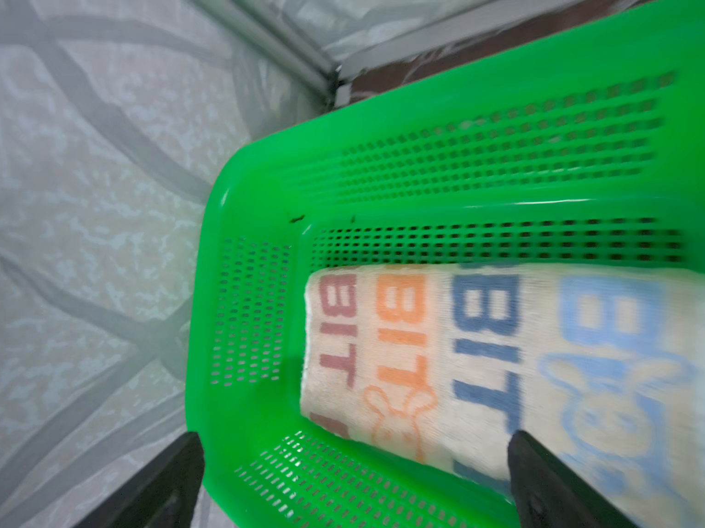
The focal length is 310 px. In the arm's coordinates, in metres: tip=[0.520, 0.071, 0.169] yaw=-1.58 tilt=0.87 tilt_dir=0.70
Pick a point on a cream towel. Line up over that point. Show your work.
Cream towel: at (450, 354)
Going straight down, the gripper lands at: (477, 387)
Offset right in the picture ≈ -0.016 m
Offset up in the picture ≈ 0.019 m
Picture right, in the arm's axes = (cos(yaw), sin(yaw)) = (cos(-1.58), sin(-1.58)) = (-0.009, -1.000)
Picture up, in the arm's axes = (-sin(yaw), cos(yaw)) = (1.000, -0.009)
Move = offset right * picture right + offset up * picture up = -0.016 * (-0.009, -1.000) + 0.019 * (1.000, -0.009) = (0.019, 0.016) m
New position = tip + move = (0.520, 0.071) + (0.019, 0.016) = (0.539, 0.087) m
Length of the move = sqrt(0.019^2 + 0.016^2) = 0.025 m
Lined up already (within 0.02 m)? 0.025 >= 0.02, so no
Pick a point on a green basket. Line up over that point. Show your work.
Green basket: at (603, 146)
Going straight down, the gripper lands at: (477, 387)
Offset right in the picture ≈ 0.074 m
Offset up in the picture ≈ 0.117 m
Picture right, in the arm's axes = (cos(yaw), sin(yaw)) = (cos(-1.58), sin(-1.58)) = (-0.009, -1.000)
Picture up, in the arm's axes = (-sin(yaw), cos(yaw)) = (1.000, -0.009)
Move = offset right * picture right + offset up * picture up = 0.074 * (-0.009, -1.000) + 0.117 * (1.000, -0.009) = (0.116, -0.075) m
New position = tip + move = (0.520, 0.071) + (0.116, -0.075) = (0.636, -0.004) m
Length of the move = sqrt(0.116^2 + (-0.075)^2) = 0.138 m
Lined up already (within 0.02 m)? 0.138 >= 0.02, so no
